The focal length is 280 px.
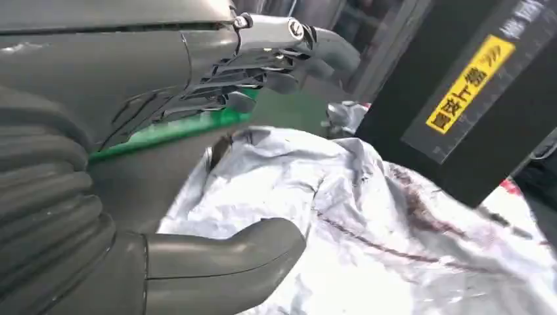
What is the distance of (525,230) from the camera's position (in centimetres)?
34.4

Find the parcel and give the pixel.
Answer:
[394, 223]
